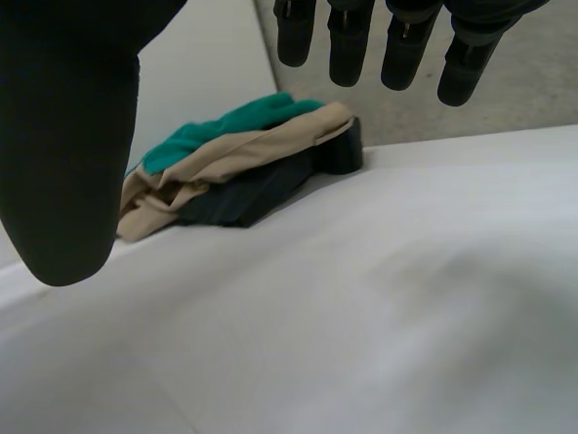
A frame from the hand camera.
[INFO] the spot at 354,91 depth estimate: 71 cm
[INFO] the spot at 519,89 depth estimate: 51 cm
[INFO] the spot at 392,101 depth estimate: 66 cm
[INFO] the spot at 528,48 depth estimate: 48 cm
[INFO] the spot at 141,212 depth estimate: 49 cm
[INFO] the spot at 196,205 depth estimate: 47 cm
